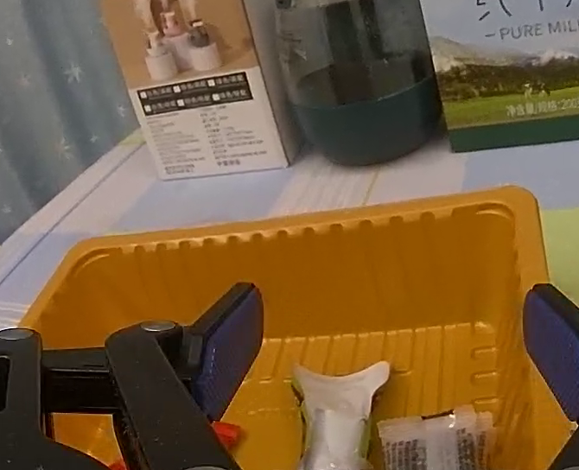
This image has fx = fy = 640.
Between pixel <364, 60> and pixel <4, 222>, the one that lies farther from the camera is pixel <4, 222>.
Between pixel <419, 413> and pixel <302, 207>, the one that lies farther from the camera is pixel <302, 207>.
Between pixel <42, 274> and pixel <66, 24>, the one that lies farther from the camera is pixel <66, 24>.
